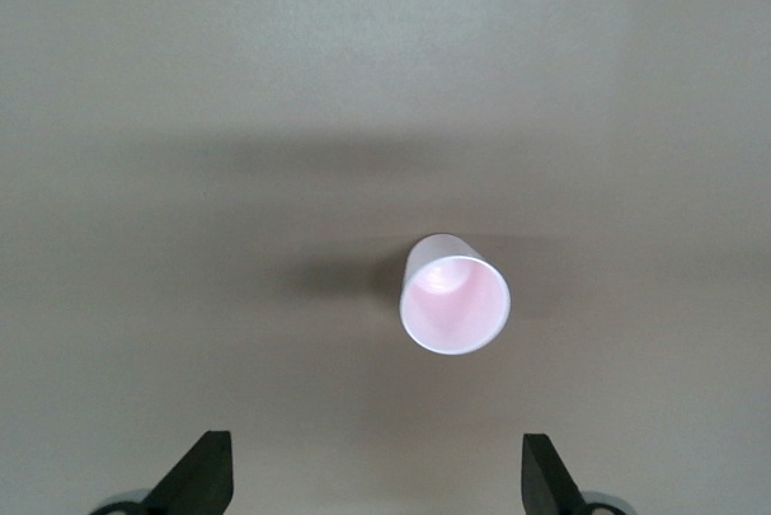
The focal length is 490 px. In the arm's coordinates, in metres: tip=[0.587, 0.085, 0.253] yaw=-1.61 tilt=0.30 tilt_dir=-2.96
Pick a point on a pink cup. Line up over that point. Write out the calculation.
Pink cup: pixel (455, 296)
Spot straight below the gripper: (375, 216)
Error right in the image ≈ 0.065 m
Error up in the image ≈ -0.069 m
Image right, in the arm's axes = (cos(yaw), sin(yaw)) = (cos(-1.61), sin(-1.61)) = (-0.039, -0.999)
Image up, in the arm's axes = (-sin(yaw), cos(yaw)) = (0.999, -0.039)
Move = error right × image right + error up × image up = 0.065 × (-0.039, -0.999) + (-0.069) × (0.999, -0.039) = (-0.071, -0.062) m
Target = tip + move = (0.587, 0.085) + (-0.071, -0.062) = (0.516, 0.023) m
Length of the move = √((-0.071)² + (-0.062)²) = 0.094 m
Lined up already (within 0.02 m)? 0.094 ≥ 0.02, so no
